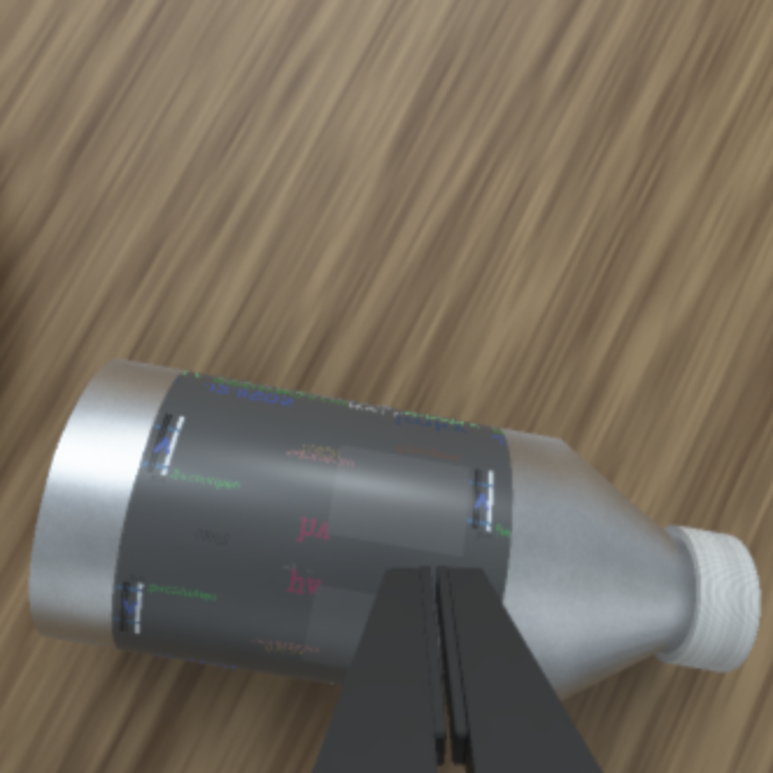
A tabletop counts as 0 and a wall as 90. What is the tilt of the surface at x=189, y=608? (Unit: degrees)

Around 27°

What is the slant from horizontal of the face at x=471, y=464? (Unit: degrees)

Around 46°

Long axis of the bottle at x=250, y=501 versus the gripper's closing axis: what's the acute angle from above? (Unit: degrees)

Around 11°

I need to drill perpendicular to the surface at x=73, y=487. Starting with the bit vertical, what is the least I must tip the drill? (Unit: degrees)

Around 9°

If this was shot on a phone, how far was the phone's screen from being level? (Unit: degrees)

Around 5°

